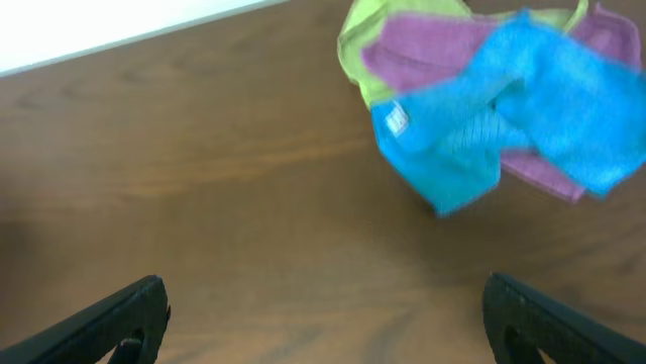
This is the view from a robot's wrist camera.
Is the cloth @ (x=539, y=90) left or right of the robot hand?
(1) right (2) left
Answer: 1
How far forward of the tool tip is the cloth @ (x=539, y=90), along the tool axis?
(1) 17.7 inches (2) 4.5 inches (3) 7.1 inches (4) 11.2 inches
Answer: 4
Looking through the gripper camera, what's the vertical distance between the gripper's aim line and the cloth @ (x=539, y=90)? Answer in inches.
Answer: Up: 0.6 inches.
